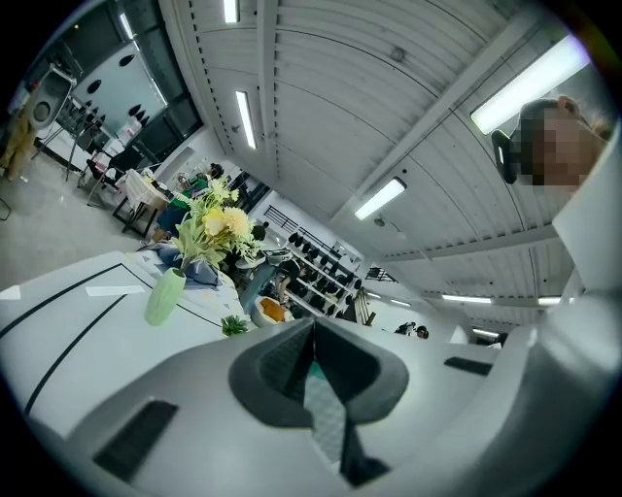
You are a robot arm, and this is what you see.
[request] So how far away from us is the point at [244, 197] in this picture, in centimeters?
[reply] 509.6 cm
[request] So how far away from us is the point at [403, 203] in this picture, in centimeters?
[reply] 204.6 cm
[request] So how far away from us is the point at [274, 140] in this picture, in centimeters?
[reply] 240.5 cm
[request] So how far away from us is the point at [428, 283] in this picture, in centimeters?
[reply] 351.7 cm
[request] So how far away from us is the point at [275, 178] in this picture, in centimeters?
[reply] 364.6 cm
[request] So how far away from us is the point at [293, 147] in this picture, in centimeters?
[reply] 238.5 cm
